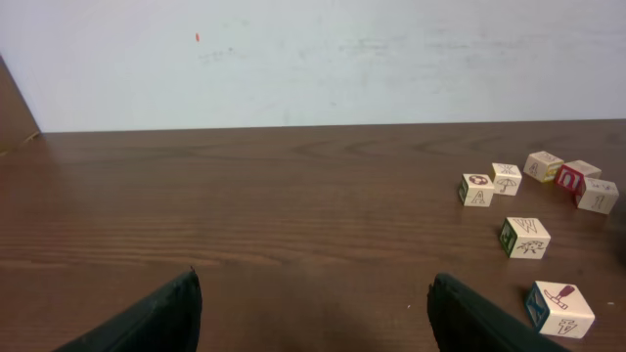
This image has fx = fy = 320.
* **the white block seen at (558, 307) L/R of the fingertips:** Right
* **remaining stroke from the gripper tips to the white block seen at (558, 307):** 0.099 m
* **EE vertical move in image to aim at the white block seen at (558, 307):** Down
